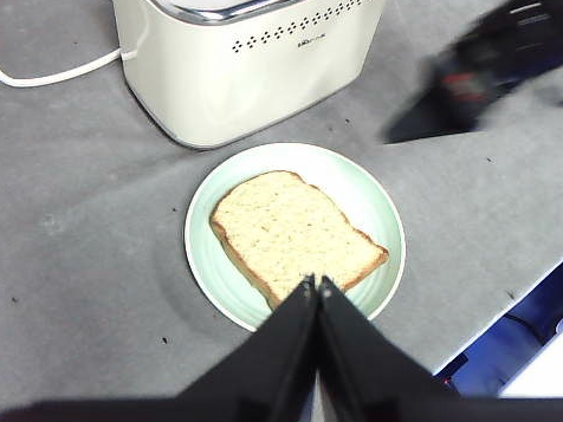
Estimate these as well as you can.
### Which is more close to camera, the surface at [464, 153] or the toaster near [231, 78]?
the toaster near [231, 78]

### Depth of the surface at [2, 180] from the viewer? Report lengths in centimeters.
approximately 50.2 cm

### how far away is the surface at [541, 376] from the toaster near [231, 78]
Report lengths in centimeters.
approximately 37.2 cm

### Compute the depth of the surface at [84, 24] in camera coordinates. Report lengths in centimeters.
approximately 61.0 cm

### Give me the range from the camera to the surface at [396, 237]. Report lengths in centimeters.
approximately 49.2 cm

### Depth reading at the surface at [541, 376]? Report lengths in centimeters.
approximately 46.6 cm

### Estimate the distance from the camera to the surface at [99, 170]. Report lengths in centimeters.
approximately 51.9 cm

### Give me the range from the camera to the surface at [237, 123]. Report lengths in centimeters.
approximately 51.9 cm

